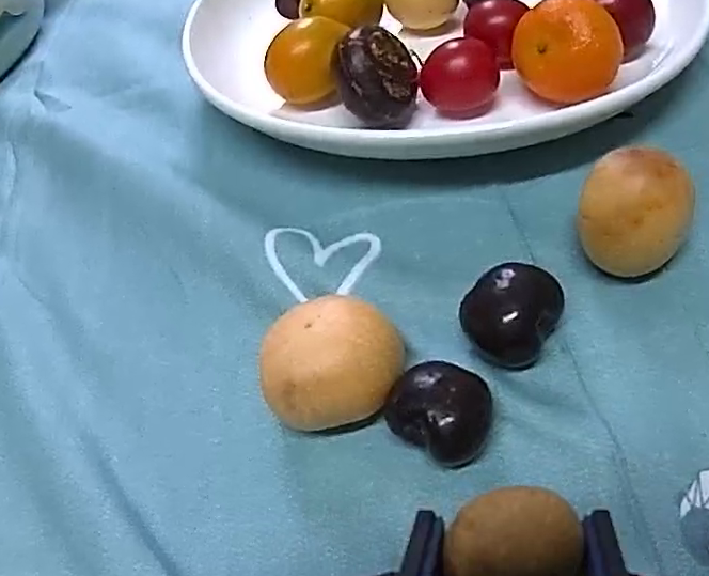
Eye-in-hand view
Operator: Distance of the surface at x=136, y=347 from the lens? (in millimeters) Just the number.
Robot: 240
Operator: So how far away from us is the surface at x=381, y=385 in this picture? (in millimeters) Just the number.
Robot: 192
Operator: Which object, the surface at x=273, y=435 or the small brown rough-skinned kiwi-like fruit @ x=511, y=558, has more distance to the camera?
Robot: surface at x=273, y=435
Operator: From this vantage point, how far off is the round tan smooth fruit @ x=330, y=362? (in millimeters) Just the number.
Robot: 189
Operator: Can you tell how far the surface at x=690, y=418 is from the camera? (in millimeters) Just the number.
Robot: 181
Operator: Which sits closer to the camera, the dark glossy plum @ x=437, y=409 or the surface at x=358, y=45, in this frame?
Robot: dark glossy plum @ x=437, y=409
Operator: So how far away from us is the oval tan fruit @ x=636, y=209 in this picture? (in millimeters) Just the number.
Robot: 188
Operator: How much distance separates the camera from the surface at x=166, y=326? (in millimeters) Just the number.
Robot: 243
